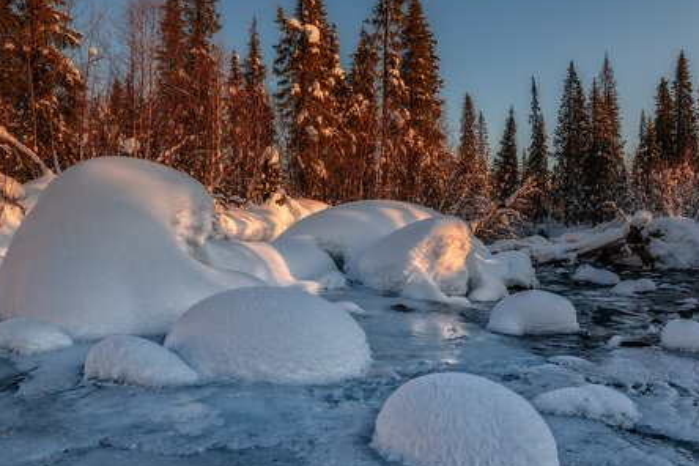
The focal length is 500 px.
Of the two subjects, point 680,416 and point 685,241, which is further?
point 685,241

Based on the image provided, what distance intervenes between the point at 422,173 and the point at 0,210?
14126 mm

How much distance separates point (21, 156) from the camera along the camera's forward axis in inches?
590

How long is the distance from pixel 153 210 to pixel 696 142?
41527 millimetres

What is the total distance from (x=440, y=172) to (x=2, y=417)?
20568 millimetres

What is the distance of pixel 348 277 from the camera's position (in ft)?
25.8

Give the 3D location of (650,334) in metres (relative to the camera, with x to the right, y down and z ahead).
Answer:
(3.08, 1.04, 4.73)

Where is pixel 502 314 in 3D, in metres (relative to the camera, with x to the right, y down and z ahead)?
(1.62, 0.86, 5.02)

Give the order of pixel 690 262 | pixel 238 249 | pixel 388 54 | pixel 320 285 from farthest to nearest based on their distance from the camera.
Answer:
pixel 388 54
pixel 690 262
pixel 320 285
pixel 238 249

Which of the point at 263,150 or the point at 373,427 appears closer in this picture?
the point at 373,427

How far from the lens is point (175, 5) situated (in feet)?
72.2

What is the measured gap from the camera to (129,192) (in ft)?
14.8

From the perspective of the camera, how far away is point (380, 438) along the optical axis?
214cm

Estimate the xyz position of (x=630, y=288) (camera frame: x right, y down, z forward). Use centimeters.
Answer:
(471, 94, 785)

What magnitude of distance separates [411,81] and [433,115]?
7.07 feet

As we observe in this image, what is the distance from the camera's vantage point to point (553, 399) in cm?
261

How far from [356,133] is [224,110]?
258 inches

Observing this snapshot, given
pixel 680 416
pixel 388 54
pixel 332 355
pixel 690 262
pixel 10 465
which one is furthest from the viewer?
pixel 388 54

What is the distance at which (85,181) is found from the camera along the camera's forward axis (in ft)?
14.8

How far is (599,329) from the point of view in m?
5.05

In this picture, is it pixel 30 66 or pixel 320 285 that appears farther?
pixel 30 66

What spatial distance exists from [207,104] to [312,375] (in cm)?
1433

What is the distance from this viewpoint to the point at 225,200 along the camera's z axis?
12.2 m
